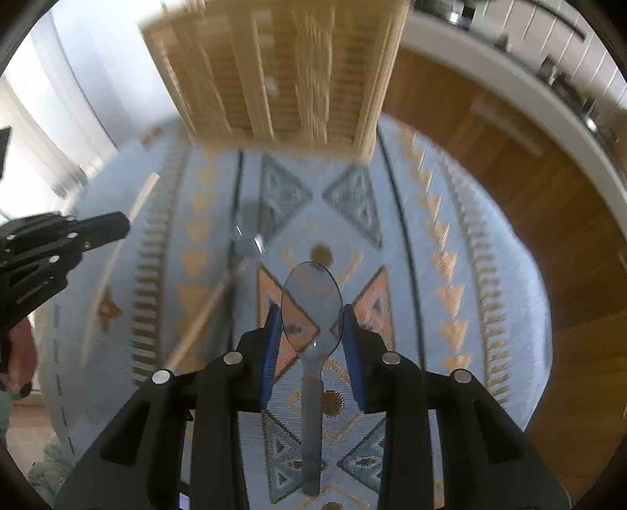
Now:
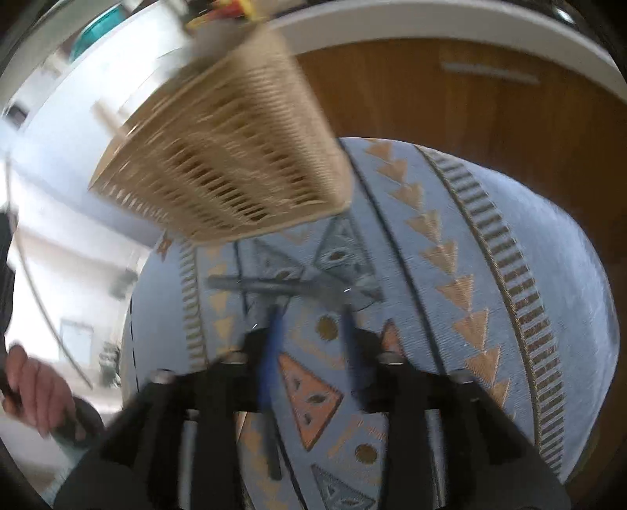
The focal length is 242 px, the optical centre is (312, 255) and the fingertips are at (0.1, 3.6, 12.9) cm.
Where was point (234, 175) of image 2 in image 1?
[303, 72]
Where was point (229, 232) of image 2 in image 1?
[244, 136]
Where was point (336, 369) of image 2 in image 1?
[319, 300]
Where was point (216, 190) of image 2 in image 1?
[275, 81]
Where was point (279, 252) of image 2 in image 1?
[289, 174]
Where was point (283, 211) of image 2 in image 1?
[312, 136]
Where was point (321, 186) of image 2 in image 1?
[363, 131]
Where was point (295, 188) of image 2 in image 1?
[340, 117]
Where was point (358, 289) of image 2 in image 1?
[359, 233]
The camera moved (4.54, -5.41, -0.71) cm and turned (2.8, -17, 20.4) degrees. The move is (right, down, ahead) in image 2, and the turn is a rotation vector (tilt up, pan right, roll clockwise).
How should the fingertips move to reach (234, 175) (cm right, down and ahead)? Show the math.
Match in image 1: (303, 72)
Lens distortion: too large to triangulate
Estimated depth ≈ 14.0 cm
Right of the camera ≈ -4.9 cm
Down from the camera ≈ -5.0 cm
Offset = (right, down, depth) - fingertips = (-4.9, -5.0, 14.0) - (0.1, 3.6, 12.9) = (-5.0, -8.6, 1.1) cm
If I closed now, would that point be between the fingertips? no
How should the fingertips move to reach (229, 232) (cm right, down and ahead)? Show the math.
Match in image 1: (244, 136)
Lens distortion: too large to triangulate
Estimated depth ≈ 21.7 cm
Right of the camera ≈ -7.8 cm
Down from the camera ≈ -2.1 cm
Offset = (right, down, depth) - fingertips = (-7.8, -2.1, 21.7) - (0.1, 3.6, 12.9) = (-7.9, -5.7, 8.8) cm
If I closed now, would that point be between the fingertips? no
